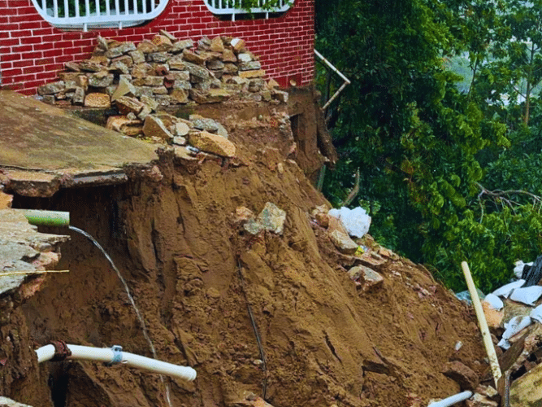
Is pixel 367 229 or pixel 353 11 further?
pixel 353 11

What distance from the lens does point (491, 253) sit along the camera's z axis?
12.9 m

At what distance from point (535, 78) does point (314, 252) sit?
13.7 meters

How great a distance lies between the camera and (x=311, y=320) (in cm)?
743

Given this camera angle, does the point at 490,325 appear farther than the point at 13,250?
Yes

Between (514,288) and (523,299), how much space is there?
0.49 meters

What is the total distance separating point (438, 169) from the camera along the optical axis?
42.8 ft

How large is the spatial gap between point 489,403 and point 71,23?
536 centimetres

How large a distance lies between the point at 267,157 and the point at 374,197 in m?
5.54

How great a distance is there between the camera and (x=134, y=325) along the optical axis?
6670 mm

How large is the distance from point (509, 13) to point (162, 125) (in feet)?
46.6

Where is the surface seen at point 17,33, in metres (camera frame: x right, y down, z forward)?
(-2.23, -1.49, 7.56)

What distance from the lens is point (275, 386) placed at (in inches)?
284

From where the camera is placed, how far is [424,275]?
9524 millimetres

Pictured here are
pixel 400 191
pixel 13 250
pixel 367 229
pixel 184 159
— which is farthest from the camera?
pixel 400 191

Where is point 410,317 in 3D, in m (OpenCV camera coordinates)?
(1.42, 1.15, 8.61)

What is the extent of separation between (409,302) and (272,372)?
2.15 m

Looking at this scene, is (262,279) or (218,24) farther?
(218,24)

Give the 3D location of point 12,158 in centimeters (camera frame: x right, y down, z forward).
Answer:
(-183, -32, 609)

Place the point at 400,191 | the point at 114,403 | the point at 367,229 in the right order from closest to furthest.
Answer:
the point at 114,403, the point at 367,229, the point at 400,191

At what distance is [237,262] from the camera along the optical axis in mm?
7366

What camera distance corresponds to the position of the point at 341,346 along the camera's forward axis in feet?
24.6

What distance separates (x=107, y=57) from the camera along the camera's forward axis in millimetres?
8153
